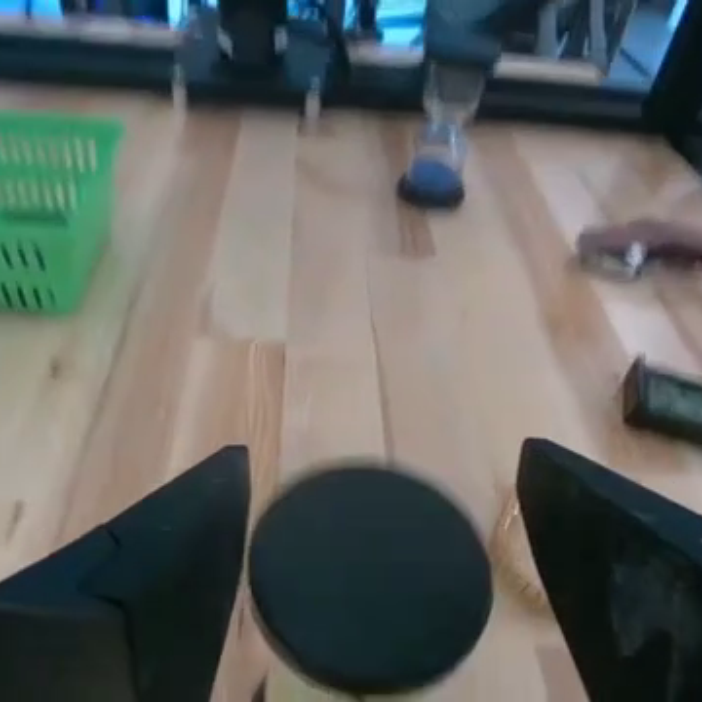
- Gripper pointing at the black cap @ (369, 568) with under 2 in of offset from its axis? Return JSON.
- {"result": true}
